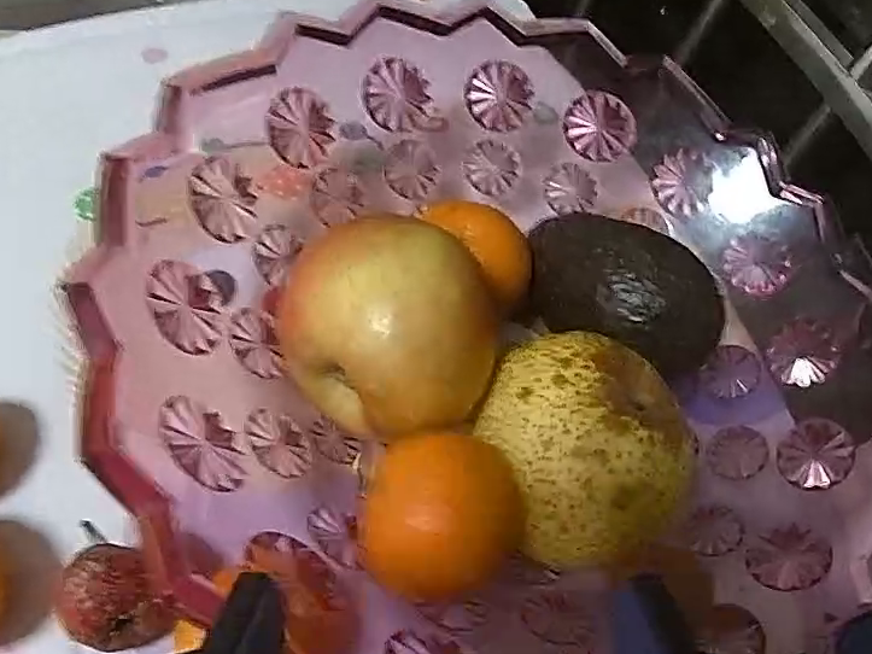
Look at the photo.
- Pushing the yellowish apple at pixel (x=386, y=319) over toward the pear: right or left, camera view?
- Right
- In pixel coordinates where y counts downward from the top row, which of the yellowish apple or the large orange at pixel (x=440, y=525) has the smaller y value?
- The yellowish apple
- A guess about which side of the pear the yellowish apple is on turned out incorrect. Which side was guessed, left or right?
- Right
